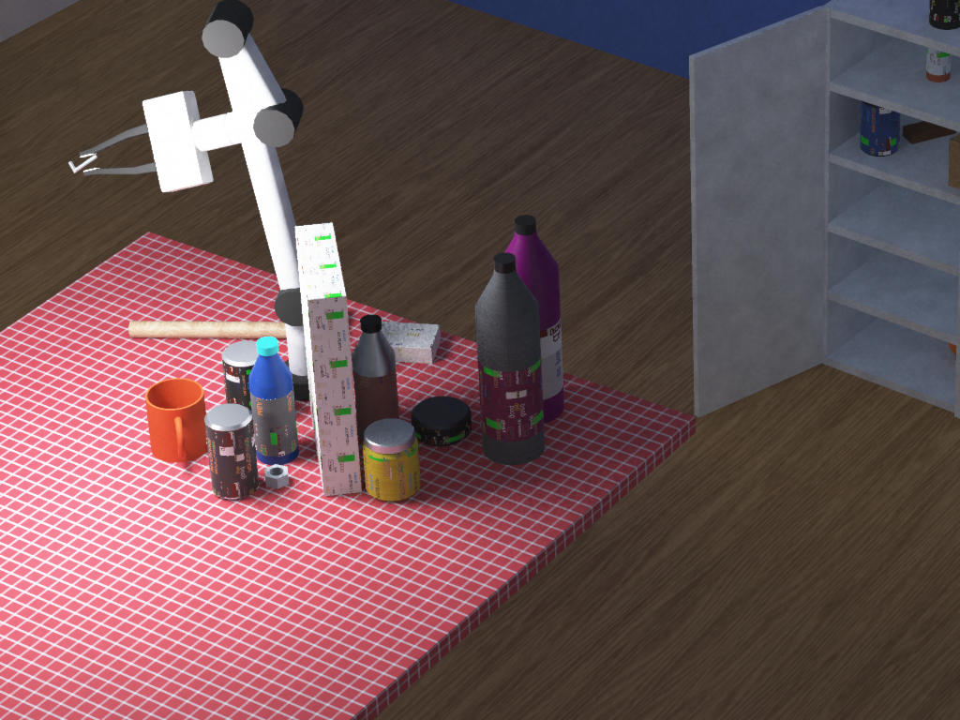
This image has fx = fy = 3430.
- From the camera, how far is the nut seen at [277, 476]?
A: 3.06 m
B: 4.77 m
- B
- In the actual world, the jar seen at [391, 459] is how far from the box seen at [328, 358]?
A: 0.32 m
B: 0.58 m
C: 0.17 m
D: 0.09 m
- C
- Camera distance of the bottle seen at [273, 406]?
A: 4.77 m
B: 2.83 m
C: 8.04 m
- A
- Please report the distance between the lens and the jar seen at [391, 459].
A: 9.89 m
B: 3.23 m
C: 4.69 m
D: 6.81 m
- C
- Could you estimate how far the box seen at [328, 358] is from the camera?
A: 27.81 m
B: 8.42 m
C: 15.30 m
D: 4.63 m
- D
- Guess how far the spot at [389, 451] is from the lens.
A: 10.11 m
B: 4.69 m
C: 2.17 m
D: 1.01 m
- B
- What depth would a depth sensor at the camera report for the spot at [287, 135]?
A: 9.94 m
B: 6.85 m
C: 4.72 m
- C
